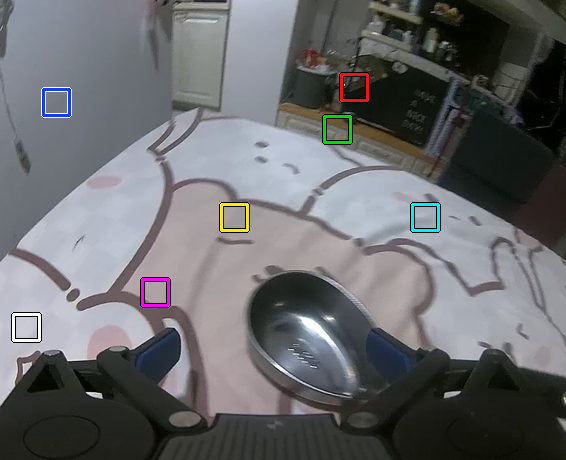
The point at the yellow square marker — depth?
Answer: 33.7 cm
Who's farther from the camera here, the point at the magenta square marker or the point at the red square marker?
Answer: the point at the red square marker
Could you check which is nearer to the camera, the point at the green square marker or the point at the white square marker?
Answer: the point at the white square marker
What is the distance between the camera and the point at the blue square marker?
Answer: 50.4 cm
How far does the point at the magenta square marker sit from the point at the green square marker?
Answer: 195.3 cm
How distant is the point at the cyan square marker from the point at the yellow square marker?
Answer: 27.3 cm
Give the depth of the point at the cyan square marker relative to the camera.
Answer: 41.0 cm
